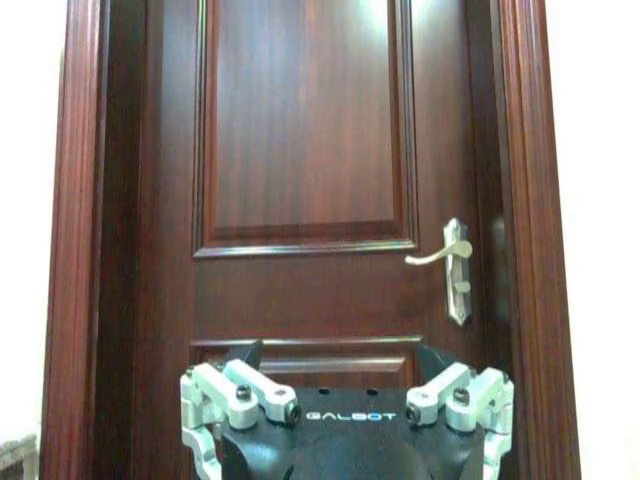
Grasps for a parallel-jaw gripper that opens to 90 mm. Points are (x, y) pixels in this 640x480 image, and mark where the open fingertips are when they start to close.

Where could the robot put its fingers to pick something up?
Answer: [[433, 244], [436, 268]]

